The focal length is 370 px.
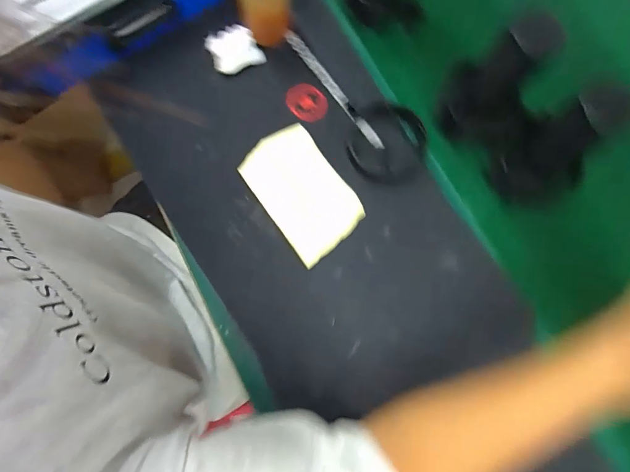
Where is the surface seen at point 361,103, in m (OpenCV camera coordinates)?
(0.064, -0.184, 0.510)

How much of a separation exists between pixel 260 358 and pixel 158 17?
47.6cm

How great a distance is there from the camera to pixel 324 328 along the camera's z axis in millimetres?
439

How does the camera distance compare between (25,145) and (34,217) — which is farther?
(25,145)

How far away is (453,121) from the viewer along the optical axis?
1.593 feet

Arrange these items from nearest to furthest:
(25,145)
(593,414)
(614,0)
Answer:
(593,414) → (614,0) → (25,145)

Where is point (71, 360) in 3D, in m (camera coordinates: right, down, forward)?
(-0.154, 0.079, 0.232)

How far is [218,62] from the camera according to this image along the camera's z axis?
19.98 inches

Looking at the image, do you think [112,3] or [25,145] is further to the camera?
[25,145]

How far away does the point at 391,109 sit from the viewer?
490 mm

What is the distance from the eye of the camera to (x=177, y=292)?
1.825 ft

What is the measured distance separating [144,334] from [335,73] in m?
0.42

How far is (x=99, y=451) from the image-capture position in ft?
0.64

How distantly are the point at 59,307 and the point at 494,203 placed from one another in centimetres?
53.3

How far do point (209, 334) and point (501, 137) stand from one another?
1.630ft

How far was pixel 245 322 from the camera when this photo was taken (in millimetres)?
442

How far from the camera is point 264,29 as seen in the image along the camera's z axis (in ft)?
1.68

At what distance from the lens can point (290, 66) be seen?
0.53 m

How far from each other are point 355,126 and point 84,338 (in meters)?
0.39

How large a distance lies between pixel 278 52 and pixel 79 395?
48.7 centimetres

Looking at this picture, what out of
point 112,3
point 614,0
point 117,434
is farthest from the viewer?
point 614,0

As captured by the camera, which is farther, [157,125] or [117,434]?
[157,125]

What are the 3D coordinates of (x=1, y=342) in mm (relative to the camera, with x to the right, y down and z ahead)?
(-170, 58, 198)
